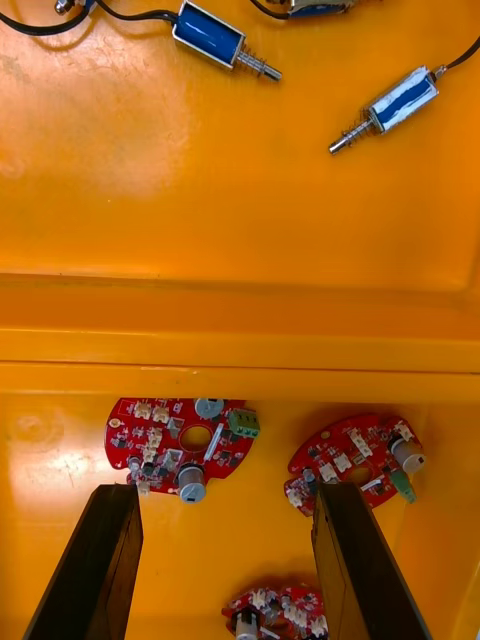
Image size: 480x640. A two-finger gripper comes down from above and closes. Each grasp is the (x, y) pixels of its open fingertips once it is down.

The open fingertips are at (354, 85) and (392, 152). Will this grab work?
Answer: Yes

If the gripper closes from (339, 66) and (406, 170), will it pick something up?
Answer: Yes

